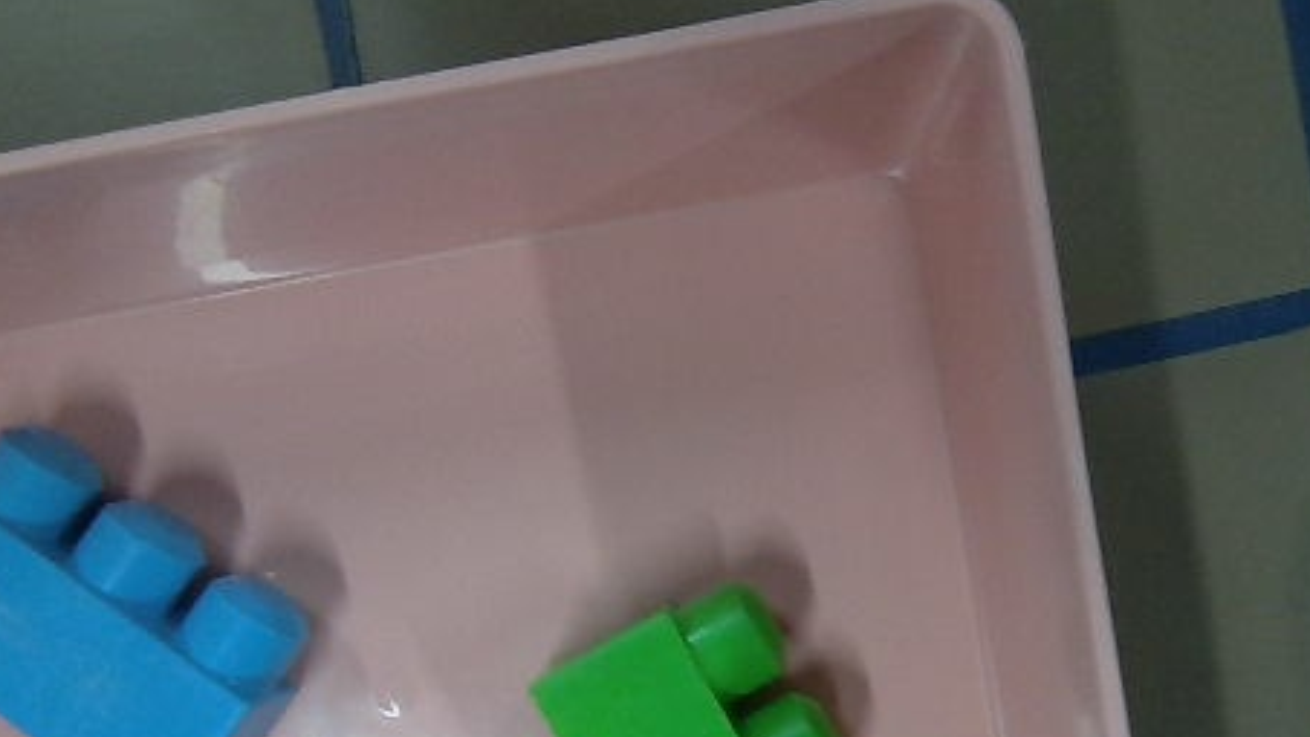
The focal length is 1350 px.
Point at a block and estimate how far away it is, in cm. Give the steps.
Position in the image: (39, 593)
Opposite edges: (13, 723), (163, 510)
Size in the image = √((163 - 13)² + (723 - 510)²) = 261 px
Physical size ≈ 6.0 cm
Distance = focal length · physical size / size in the image = 1350 · 6.0 / 261 = 31.0 cm
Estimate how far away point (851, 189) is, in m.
0.339
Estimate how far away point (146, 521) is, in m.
0.327
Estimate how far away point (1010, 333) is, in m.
0.268
